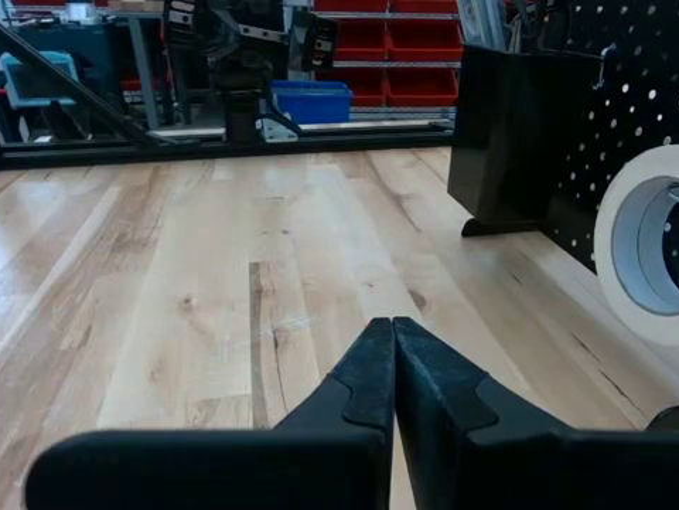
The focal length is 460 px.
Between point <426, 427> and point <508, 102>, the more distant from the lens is point <508, 102>.
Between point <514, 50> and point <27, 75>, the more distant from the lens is point <27, 75>.
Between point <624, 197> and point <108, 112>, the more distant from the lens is point <108, 112>.
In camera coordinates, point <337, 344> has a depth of 12.9 inches.
